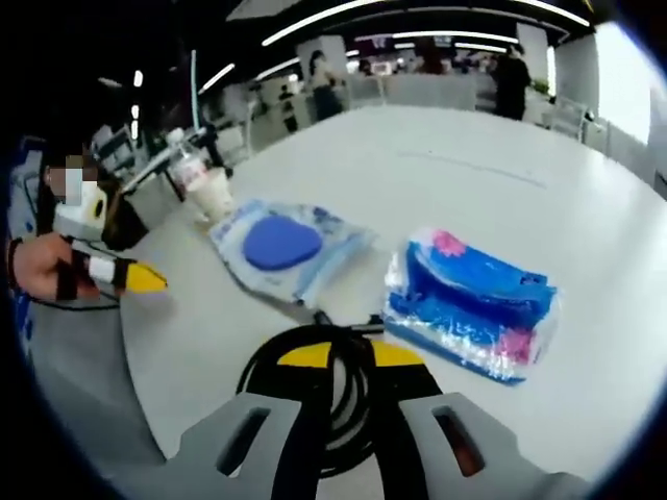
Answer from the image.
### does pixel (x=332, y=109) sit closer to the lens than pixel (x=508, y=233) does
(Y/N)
N

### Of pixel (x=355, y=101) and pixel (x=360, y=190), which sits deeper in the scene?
Pixel (x=355, y=101)

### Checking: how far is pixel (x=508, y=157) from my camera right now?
12.9 in

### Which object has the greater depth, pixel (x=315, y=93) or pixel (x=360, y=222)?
Pixel (x=315, y=93)

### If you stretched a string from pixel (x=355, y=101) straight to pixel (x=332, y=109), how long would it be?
28.5 in

